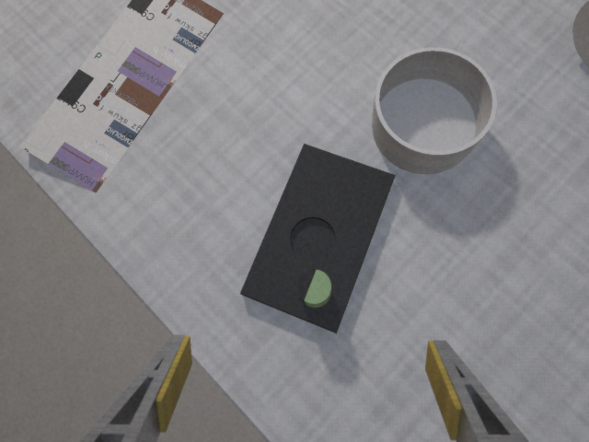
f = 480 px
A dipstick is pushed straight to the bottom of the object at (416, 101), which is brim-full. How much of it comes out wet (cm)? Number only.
2.9
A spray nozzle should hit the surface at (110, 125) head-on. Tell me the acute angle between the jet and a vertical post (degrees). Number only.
10
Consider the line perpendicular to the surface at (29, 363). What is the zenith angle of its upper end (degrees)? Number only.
0
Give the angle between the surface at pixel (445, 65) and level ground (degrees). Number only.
89
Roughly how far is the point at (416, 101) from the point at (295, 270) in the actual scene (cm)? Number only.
13.2
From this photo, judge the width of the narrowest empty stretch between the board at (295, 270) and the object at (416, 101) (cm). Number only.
0.8
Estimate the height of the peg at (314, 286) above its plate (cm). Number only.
2.3
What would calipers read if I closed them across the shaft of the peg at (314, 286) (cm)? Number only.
1.8
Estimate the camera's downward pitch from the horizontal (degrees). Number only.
74
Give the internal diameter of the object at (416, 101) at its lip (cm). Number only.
6.3
